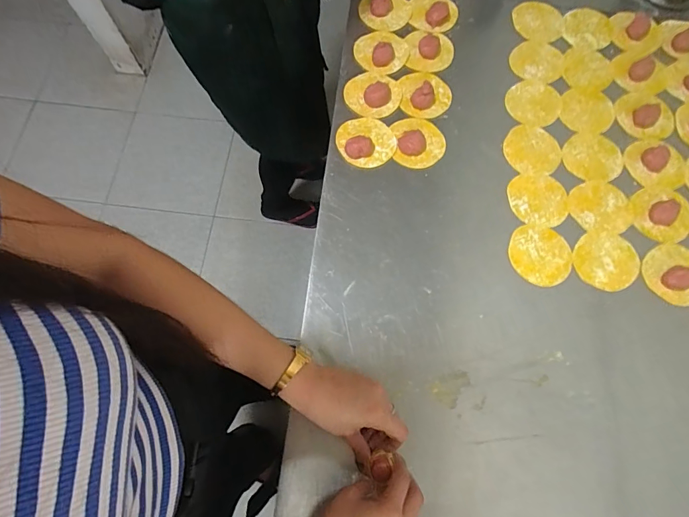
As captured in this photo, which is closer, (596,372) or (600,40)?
(596,372)

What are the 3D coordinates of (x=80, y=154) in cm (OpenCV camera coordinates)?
(-100.6, -39.5, 151.1)

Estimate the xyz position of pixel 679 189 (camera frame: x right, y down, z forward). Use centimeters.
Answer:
(47.0, -9.7, 55.6)

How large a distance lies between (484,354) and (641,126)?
0.42 meters

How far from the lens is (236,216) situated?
1370mm

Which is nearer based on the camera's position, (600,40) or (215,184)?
(600,40)

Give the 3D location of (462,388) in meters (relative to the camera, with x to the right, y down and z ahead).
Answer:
(0.140, 0.153, 0.468)

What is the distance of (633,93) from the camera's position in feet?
1.96

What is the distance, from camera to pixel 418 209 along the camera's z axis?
543mm

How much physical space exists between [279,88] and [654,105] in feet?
2.07

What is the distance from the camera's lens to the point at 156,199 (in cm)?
137.9

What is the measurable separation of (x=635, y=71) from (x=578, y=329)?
42.3 cm

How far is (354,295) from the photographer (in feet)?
1.65

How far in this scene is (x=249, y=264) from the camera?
134.8 cm

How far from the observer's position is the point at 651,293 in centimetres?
50.9

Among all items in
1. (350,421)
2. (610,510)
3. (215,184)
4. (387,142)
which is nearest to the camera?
(350,421)

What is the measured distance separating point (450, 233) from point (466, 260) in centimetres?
4.2

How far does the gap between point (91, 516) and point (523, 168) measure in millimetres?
587

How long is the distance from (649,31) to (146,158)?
146.7cm

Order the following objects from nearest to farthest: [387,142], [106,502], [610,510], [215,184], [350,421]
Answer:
[106,502] → [350,421] → [610,510] → [387,142] → [215,184]

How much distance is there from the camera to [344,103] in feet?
1.90

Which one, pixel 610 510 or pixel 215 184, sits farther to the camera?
pixel 215 184

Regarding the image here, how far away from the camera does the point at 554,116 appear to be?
0.59 metres
